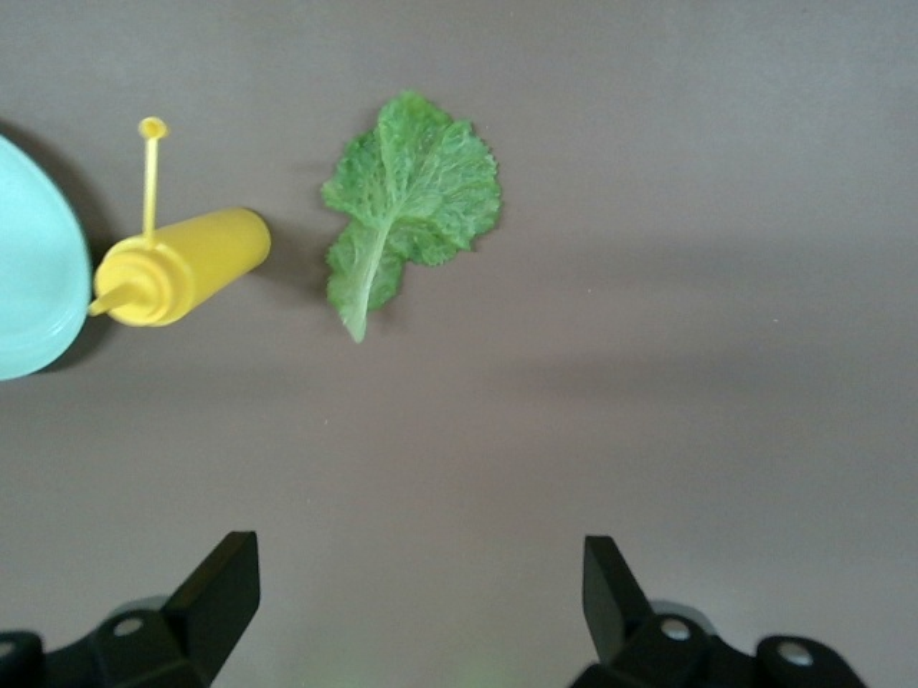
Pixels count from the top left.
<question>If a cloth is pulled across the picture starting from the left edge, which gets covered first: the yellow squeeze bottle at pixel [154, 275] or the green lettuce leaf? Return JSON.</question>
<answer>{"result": "the yellow squeeze bottle"}</answer>
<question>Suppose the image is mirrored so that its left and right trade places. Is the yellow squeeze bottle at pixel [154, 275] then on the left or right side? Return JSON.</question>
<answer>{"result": "right"}</answer>
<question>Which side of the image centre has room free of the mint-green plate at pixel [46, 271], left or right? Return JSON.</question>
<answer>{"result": "right"}</answer>
